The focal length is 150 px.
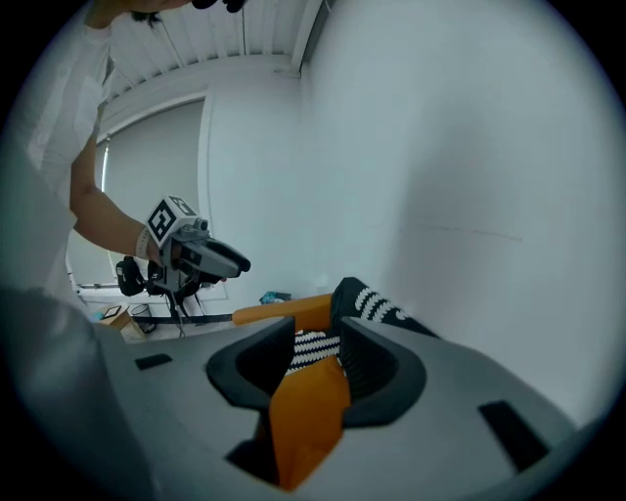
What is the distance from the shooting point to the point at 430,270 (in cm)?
33.8

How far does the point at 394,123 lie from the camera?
36.2cm

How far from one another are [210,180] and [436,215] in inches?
61.05

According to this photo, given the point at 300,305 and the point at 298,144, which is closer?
the point at 300,305

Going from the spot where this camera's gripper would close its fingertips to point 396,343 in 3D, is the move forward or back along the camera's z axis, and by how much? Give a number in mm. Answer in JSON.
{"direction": "back", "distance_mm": 44}

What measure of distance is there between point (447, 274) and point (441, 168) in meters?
0.258

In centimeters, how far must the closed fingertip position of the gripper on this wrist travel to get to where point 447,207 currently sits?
38.9

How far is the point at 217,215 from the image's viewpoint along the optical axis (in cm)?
114.8

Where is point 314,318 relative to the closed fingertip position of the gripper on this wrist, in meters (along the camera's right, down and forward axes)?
(-0.004, 0.335, 0.657)

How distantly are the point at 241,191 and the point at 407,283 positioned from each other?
134.8 cm

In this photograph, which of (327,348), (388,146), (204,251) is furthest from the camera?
(327,348)

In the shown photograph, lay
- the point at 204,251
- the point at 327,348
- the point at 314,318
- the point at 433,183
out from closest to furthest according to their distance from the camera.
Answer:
the point at 204,251 → the point at 433,183 → the point at 327,348 → the point at 314,318

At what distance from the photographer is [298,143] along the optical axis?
1.217 meters

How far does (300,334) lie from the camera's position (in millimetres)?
696

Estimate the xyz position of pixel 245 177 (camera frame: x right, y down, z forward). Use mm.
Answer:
(-619, -615, 1158)

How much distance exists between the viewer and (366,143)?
1.702 ft

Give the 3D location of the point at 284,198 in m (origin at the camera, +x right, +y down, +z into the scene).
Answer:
(-0.287, -0.440, 1.261)

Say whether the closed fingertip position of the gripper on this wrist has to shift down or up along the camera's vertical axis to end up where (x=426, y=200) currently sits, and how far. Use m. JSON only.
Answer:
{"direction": "up", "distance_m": 0.179}

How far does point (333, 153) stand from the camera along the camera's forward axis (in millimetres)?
815

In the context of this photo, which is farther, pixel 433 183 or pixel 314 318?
pixel 314 318

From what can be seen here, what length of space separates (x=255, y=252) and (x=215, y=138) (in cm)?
115.4

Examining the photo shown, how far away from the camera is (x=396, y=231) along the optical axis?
45.5 centimetres

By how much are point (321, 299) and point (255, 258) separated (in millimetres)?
767

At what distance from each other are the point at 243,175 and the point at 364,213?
1.116 m

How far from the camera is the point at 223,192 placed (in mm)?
1131

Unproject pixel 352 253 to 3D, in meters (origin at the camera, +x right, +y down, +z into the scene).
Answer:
(0.183, 0.032, 0.739)

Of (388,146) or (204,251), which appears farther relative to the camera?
(388,146)
